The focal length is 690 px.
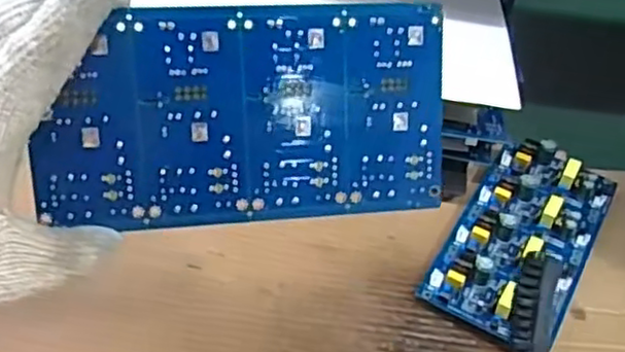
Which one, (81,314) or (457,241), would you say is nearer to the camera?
(81,314)

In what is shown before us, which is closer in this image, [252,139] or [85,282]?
[252,139]

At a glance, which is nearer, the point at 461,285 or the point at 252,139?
the point at 252,139

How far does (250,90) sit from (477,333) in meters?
0.281

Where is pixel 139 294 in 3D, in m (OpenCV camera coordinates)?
(-0.123, 0.085, 0.497)

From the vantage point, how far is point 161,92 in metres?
0.321

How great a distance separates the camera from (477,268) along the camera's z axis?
512 millimetres

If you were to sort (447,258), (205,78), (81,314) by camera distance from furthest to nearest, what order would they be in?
(447,258), (81,314), (205,78)

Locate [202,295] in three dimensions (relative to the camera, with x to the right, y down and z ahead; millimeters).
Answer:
(-80, 88, 508)

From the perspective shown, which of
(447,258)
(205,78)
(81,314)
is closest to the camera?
(205,78)

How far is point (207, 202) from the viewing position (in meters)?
0.338

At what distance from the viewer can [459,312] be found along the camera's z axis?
507mm

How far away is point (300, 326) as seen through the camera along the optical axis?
0.506 m

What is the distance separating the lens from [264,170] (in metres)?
0.337

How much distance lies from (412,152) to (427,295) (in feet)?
0.663

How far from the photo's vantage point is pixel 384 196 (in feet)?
1.148

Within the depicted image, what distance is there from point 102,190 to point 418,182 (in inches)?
6.08

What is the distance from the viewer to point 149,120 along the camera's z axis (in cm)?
32.3

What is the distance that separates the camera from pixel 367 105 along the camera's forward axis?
0.339 m

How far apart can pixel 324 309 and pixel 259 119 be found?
22.7cm

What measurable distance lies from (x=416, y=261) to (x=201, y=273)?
168 mm

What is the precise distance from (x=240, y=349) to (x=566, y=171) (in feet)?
1.024

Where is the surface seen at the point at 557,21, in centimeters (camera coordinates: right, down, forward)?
(29.3, -18.5, 80.9)
